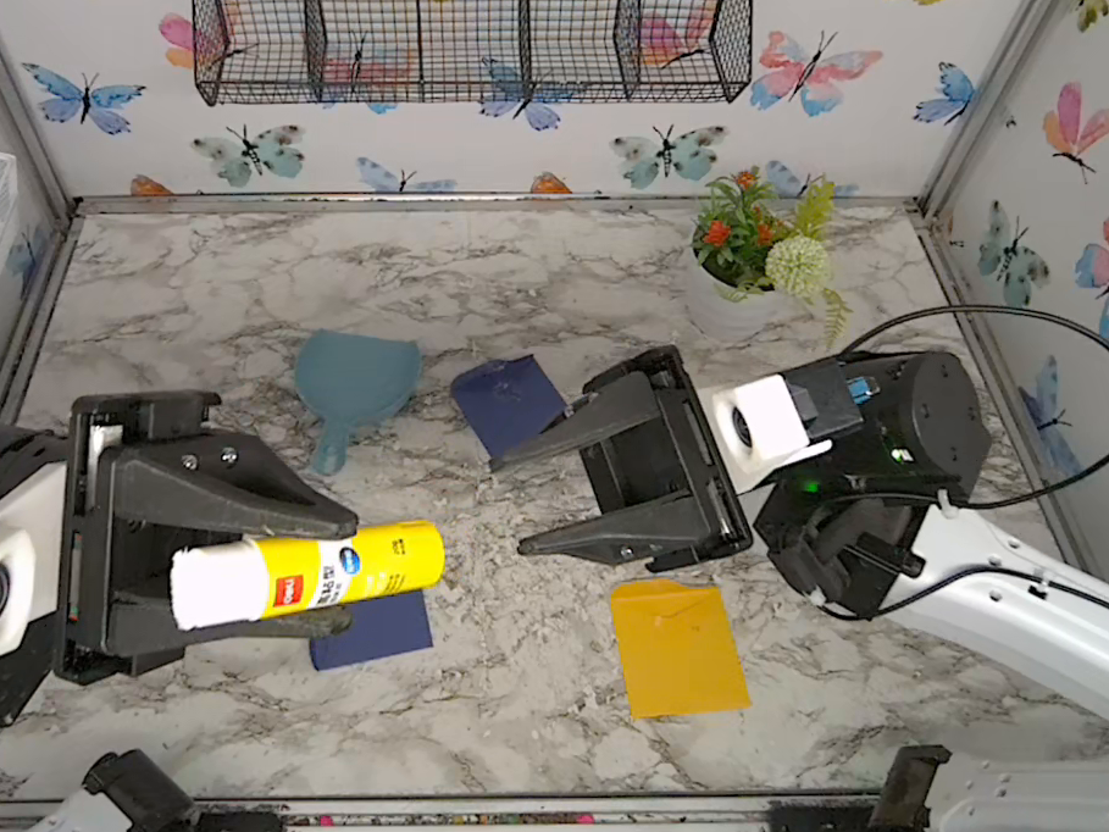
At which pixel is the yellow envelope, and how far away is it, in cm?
(681, 655), 86.6 cm
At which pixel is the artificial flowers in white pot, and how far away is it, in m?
(748, 240), 0.991 m
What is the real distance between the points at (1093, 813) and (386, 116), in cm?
95.1
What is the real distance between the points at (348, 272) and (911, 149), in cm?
74.7
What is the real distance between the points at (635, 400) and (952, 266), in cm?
100.3
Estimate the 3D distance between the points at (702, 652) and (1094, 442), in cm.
54.1
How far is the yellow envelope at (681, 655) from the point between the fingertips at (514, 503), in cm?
55.9
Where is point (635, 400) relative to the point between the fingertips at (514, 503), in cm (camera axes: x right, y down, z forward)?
5.7, -4.3, 1.8
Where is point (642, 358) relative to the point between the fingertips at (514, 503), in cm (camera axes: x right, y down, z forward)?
6.5, -6.1, 4.5
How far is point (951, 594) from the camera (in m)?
0.46
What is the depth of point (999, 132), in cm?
113.3
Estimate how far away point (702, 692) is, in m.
0.85
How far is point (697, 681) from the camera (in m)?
0.85
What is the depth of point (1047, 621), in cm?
45.0
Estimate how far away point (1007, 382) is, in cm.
111.7
